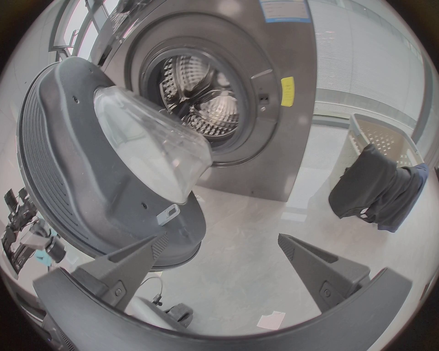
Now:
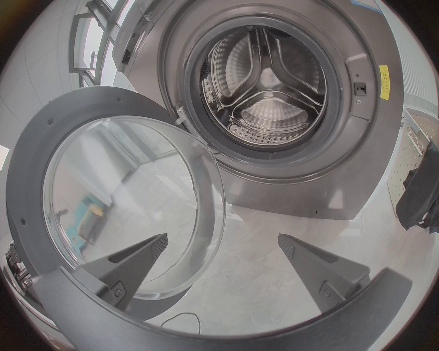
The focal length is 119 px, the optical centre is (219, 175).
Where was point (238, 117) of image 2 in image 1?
[198, 109]
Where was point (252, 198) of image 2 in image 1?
[203, 178]
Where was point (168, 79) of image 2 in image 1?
[133, 83]
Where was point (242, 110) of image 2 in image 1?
[201, 102]
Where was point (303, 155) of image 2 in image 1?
[228, 146]
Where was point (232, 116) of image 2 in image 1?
[192, 108]
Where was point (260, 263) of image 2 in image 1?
[208, 232]
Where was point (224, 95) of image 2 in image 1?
[186, 89]
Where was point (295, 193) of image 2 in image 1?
[231, 175]
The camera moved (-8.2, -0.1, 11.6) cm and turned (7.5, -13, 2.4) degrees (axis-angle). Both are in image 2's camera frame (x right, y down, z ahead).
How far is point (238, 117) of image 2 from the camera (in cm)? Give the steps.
In image 1: (198, 109)
Lens distortion: too large to triangulate
Depth by eye ≈ 53.7 cm
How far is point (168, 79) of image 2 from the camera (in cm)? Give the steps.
In image 1: (133, 83)
Lens distortion: too large to triangulate
Depth by eye ≈ 21.8 cm
